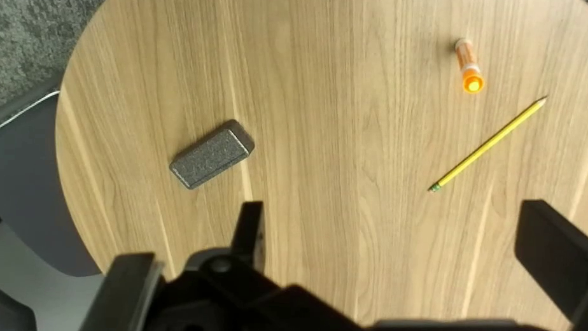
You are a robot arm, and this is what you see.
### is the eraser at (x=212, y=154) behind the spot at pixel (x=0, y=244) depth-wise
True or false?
false

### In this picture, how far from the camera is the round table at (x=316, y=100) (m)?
approx. 0.612 m

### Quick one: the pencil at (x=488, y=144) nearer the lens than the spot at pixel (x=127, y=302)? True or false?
false

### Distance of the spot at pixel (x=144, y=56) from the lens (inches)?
approx. 25.4 in

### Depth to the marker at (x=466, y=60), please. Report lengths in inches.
approx. 19.5 in

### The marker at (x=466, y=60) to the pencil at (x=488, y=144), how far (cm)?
approx. 13.5 cm

